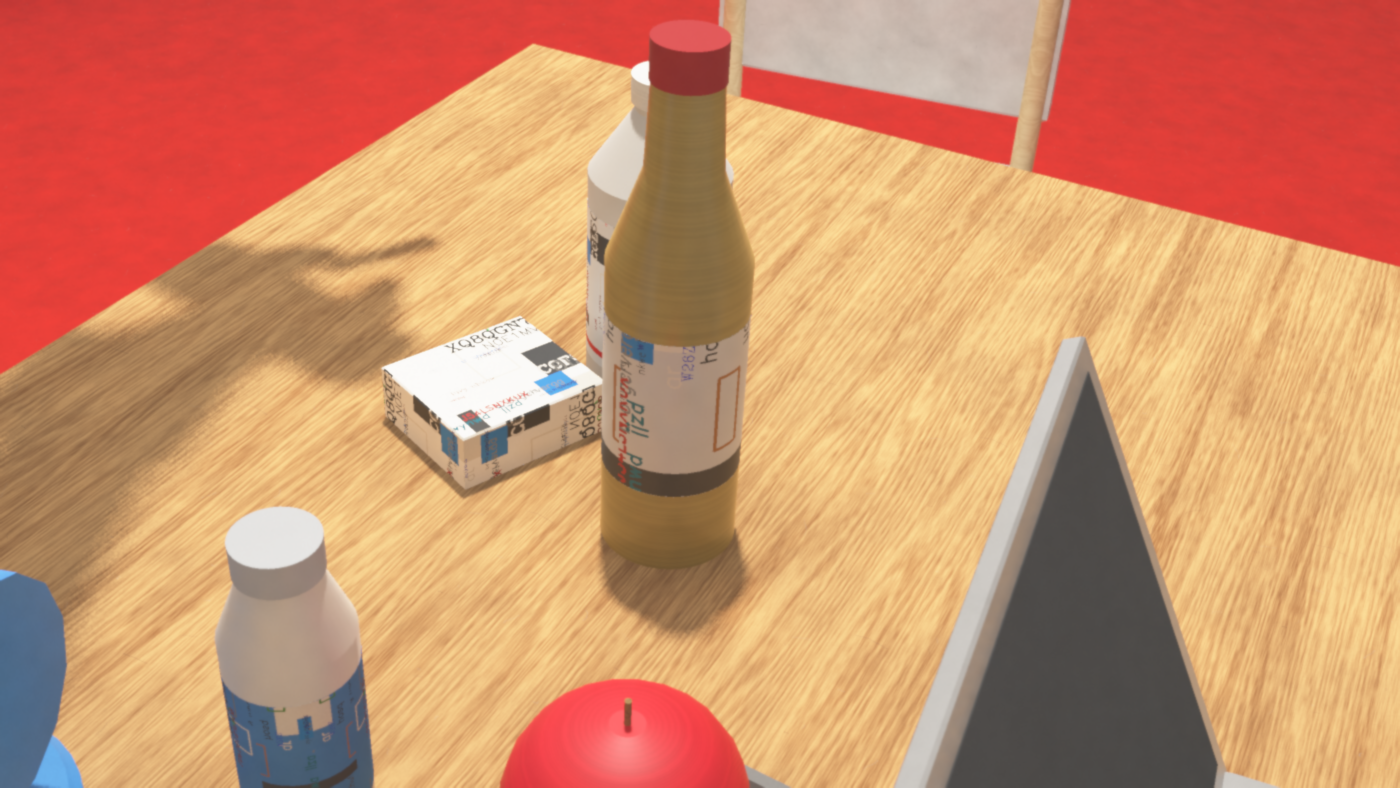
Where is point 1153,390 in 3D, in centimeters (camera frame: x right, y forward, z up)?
(23.3, 82.0, 0.2)

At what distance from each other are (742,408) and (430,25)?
9.634 feet

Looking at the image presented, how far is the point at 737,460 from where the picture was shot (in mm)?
680

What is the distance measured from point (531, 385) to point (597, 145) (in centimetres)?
31.5

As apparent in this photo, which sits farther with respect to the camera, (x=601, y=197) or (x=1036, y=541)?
(x=601, y=197)

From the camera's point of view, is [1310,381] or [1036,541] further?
[1310,381]

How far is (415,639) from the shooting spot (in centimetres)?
64.6

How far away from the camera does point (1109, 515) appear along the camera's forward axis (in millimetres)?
513

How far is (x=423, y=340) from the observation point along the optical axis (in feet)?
2.707

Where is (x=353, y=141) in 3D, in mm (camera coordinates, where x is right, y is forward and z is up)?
(-644, 2961, 469)

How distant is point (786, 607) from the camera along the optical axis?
672 mm

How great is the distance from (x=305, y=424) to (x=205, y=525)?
0.268 feet

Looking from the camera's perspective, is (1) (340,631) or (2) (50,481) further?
(2) (50,481)

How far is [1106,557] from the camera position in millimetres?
504

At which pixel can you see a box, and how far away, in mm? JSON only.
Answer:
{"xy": [493, 400], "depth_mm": 734}

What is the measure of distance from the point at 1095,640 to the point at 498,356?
1.206ft

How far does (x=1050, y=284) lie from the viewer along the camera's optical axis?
2.963 feet

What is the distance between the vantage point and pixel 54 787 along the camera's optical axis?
1.743 ft
